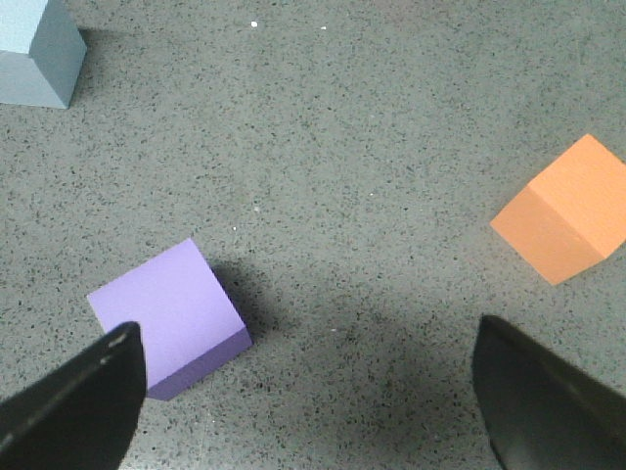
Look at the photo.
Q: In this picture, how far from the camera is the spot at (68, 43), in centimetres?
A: 35.7 cm
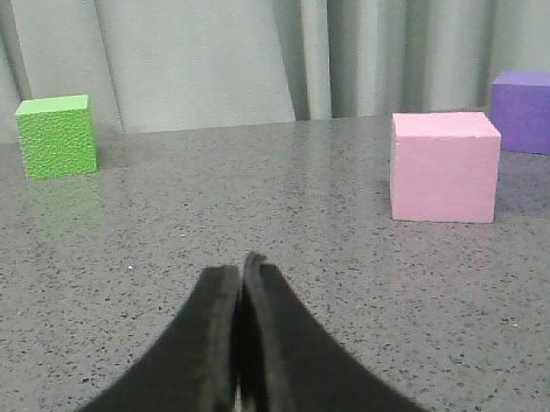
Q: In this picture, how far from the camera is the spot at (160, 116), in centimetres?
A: 63.5 cm
